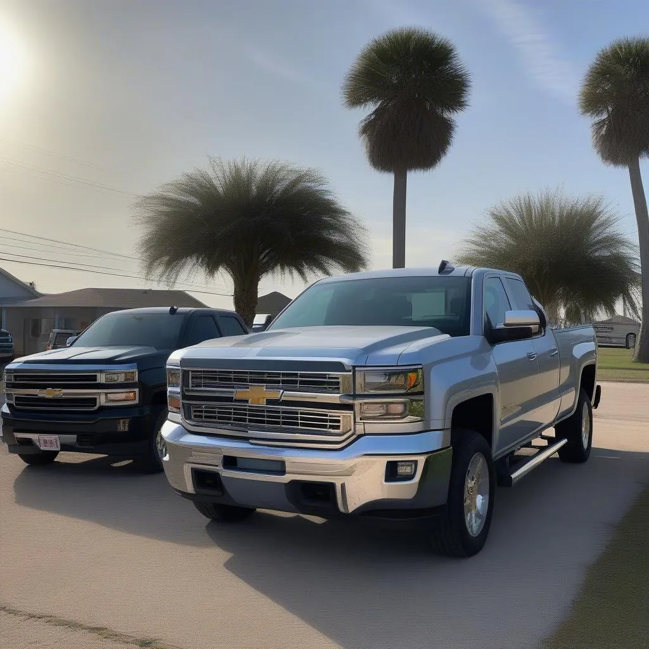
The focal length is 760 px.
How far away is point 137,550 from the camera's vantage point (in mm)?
5469

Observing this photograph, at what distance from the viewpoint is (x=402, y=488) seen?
455cm

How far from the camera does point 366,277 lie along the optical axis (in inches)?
264

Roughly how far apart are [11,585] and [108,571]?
0.59 metres

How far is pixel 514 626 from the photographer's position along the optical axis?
409cm

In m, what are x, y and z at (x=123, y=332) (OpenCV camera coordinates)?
(-2.49, 0.10, 9.41)

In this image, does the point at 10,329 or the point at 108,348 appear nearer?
the point at 108,348

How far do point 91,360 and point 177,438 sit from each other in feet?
10.1

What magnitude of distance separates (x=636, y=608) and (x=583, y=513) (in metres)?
2.27

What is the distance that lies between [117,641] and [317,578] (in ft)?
4.64

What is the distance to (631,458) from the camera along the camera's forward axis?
367 inches

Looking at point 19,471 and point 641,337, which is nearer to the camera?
point 19,471

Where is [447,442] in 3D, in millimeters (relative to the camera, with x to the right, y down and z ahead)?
(775, 743, 4793)

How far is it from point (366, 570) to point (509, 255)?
118 ft

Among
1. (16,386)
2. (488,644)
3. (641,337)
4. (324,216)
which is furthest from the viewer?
(641,337)

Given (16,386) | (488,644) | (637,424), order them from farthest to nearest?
(637,424) → (16,386) → (488,644)

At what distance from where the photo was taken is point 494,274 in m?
6.65

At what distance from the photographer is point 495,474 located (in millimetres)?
5633

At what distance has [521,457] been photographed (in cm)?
689

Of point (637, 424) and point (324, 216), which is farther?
point (324, 216)

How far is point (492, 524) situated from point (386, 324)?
186 cm

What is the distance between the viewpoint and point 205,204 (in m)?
28.2

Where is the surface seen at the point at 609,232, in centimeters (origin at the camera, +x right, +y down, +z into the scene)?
(1441, -463, 3856)
